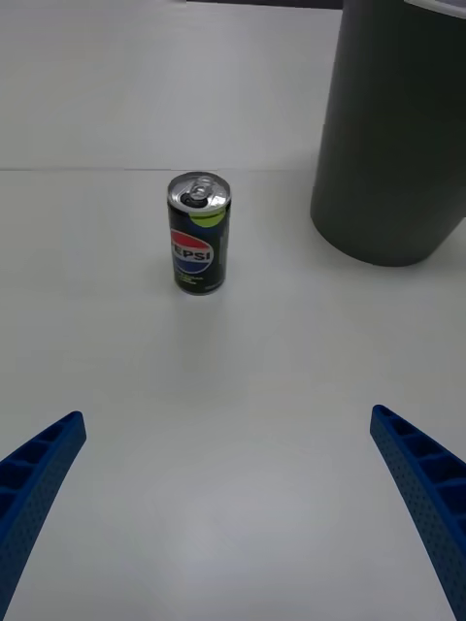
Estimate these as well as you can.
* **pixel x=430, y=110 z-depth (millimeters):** 278
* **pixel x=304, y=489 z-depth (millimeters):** 282
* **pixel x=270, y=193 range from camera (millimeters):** 478
